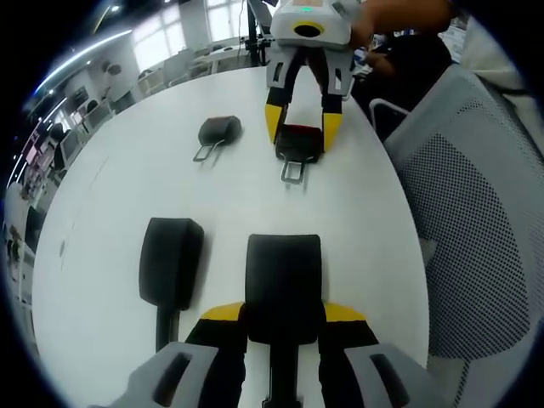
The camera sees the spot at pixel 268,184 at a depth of 18.3 centimetres.
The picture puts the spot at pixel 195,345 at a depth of 5.9 centimetres.
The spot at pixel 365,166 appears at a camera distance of 19.5 centimetres.
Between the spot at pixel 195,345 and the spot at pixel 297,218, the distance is 12.9 centimetres.
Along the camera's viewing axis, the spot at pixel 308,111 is 26.2 centimetres out.
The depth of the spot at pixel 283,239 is 12.1 centimetres.
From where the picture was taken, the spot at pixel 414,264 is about 13.3 centimetres away.
